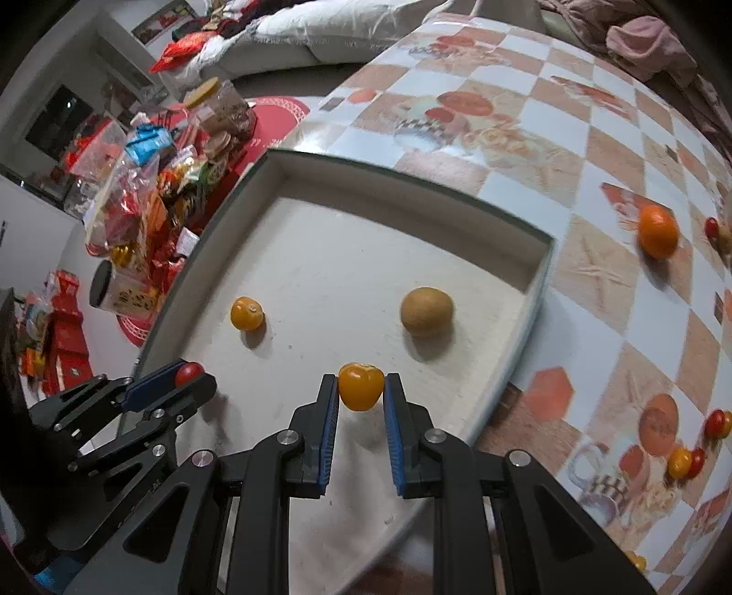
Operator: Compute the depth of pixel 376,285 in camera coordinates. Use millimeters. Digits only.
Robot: 167
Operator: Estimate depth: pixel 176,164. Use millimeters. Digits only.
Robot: 504
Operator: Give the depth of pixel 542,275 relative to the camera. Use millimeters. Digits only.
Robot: 112
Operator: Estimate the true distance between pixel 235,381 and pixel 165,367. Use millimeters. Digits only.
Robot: 51
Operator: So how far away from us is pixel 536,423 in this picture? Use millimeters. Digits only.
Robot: 124
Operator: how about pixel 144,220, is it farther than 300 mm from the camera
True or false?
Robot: True.
